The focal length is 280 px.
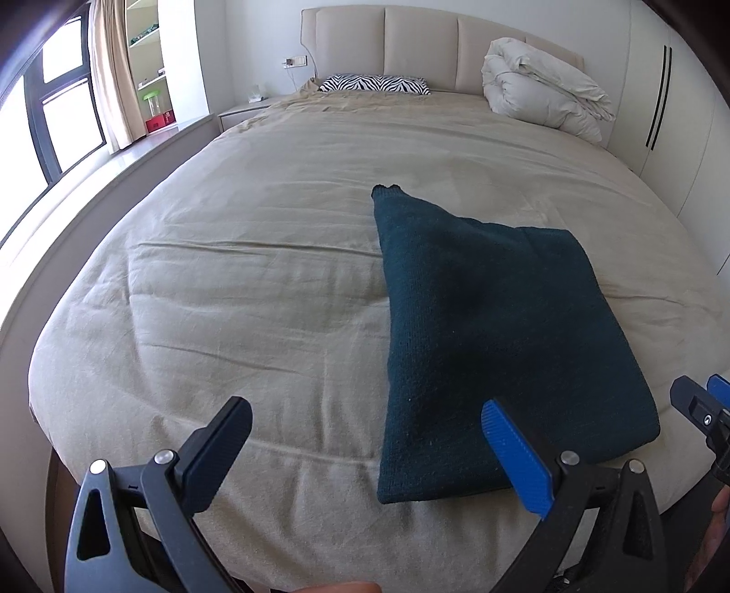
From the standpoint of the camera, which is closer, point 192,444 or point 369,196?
point 192,444

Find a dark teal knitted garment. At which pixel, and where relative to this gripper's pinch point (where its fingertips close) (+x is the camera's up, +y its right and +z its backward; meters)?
(493, 338), offset (0.017, 0.092, -0.056)

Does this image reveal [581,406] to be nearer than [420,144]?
Yes

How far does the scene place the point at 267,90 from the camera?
1494 millimetres

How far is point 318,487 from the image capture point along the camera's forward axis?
15.7 centimetres

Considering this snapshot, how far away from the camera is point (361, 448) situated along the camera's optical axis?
0.577 ft

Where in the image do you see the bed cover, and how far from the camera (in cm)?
[227, 273], 27.5 cm

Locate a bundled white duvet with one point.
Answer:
(543, 86)

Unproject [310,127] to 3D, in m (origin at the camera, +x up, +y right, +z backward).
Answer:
(0.510, -0.153, -0.629)

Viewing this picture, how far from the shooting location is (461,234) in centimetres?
24.9

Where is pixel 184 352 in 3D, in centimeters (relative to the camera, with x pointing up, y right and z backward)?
(-3.6, -16.8, -21.7)

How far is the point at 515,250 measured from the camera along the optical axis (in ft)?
0.803

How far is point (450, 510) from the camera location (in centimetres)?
14.5

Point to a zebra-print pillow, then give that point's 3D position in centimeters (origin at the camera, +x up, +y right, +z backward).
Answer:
[374,84], at (125.8, 4.9, -114.7)

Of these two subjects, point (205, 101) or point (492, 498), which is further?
point (205, 101)

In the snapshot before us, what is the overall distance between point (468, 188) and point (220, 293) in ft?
1.268

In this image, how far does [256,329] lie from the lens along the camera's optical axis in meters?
0.233

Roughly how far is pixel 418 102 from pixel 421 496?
4.464 feet

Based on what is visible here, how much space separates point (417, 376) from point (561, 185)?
584mm

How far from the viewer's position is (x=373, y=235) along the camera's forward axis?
1.040ft

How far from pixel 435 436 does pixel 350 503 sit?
7.2 centimetres
